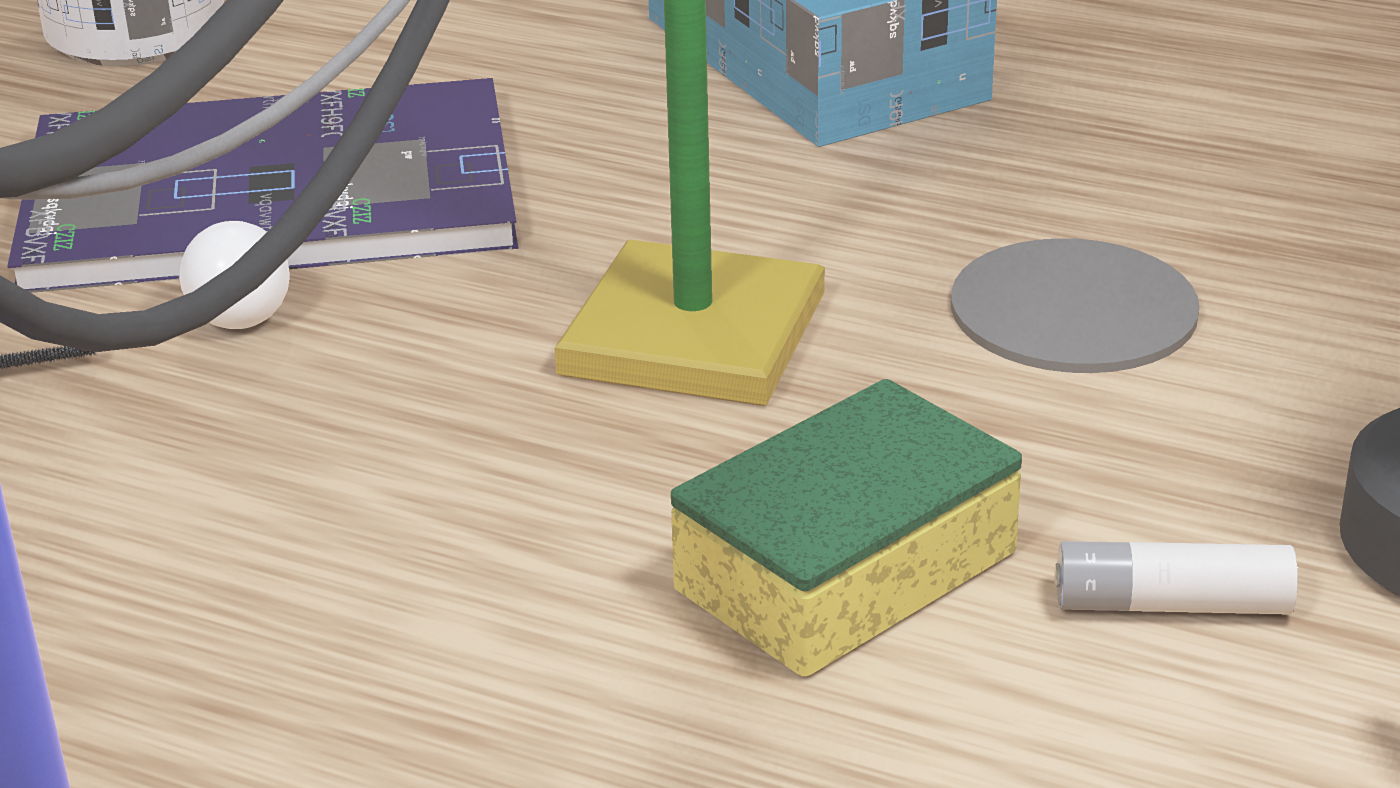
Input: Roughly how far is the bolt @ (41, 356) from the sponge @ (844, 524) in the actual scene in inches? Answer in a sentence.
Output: I get 12.6 in.
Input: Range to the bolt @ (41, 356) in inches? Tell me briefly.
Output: Somewhere near 32.7 in.
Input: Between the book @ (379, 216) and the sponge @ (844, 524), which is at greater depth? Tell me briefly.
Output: Looks like the book.
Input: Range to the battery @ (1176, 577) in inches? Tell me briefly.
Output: 27.3 in from the camera.
